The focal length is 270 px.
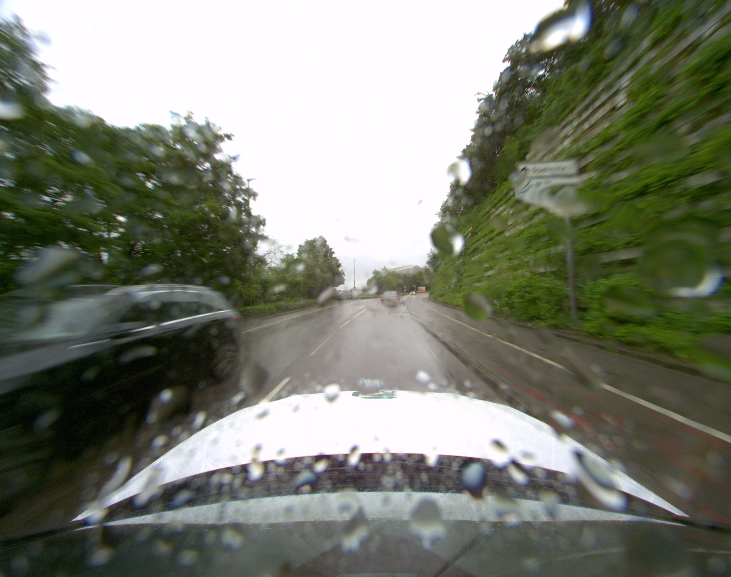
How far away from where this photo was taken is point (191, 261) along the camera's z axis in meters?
9.12

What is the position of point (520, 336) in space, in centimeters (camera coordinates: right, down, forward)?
(391, 127, 714)

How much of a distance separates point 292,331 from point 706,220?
423 inches

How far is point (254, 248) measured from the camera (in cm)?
1200

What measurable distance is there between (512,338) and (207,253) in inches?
371

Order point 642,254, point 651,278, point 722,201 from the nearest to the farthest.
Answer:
1. point 722,201
2. point 651,278
3. point 642,254

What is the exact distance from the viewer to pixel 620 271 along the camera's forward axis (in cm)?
657

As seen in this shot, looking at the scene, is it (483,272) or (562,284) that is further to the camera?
(483,272)

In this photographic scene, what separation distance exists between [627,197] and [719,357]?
4.30 metres

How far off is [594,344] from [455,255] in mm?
20330

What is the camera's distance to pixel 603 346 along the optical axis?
5.36 meters

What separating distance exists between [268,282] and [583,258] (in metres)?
17.3

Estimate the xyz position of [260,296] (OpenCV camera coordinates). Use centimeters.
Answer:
(-727, 63, 1798)

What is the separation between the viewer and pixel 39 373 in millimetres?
2218

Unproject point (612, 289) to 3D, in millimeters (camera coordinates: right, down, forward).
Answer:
(5011, 45, 5658)

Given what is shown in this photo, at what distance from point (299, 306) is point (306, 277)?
6.61 m

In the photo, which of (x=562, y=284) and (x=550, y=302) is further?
(x=562, y=284)

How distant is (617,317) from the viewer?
5.60 metres

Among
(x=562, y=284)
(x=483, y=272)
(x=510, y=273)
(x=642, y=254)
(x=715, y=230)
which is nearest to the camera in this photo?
(x=715, y=230)

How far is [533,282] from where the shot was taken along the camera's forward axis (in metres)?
8.82

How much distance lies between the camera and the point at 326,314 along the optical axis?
17236 millimetres

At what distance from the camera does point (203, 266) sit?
11374 millimetres

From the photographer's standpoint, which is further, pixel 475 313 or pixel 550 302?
pixel 475 313
